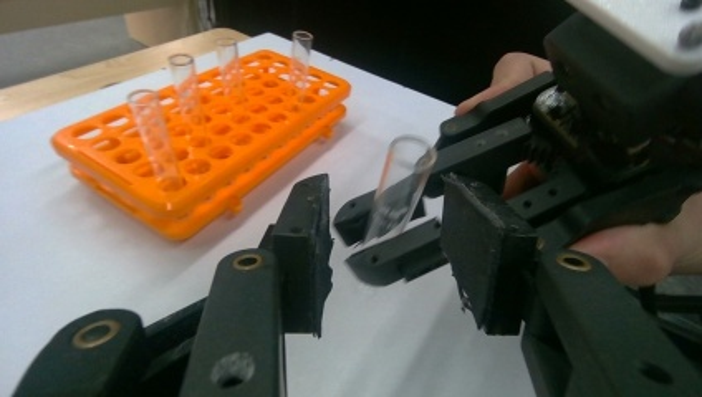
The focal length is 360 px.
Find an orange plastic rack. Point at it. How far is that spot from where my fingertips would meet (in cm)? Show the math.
Where the fingertips would meet: pixel (382, 204), depth ≈ 11.2 cm
Orange plastic rack: pixel (259, 129), depth ≈ 30.7 cm
Forward = object depth - fingertip depth = 30.7 - 11.2 = 19.5 cm
Right of the fingertips ≈ -8.8 cm
Down from the fingertips ≈ -6.1 cm
Total distance = √(forward² + right² + down²) = √(19.5² + (-8.8)² + (-6.1)²) = 22.2 cm
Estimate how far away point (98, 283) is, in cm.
23.3
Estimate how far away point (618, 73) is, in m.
0.103
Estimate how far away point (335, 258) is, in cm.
27.4
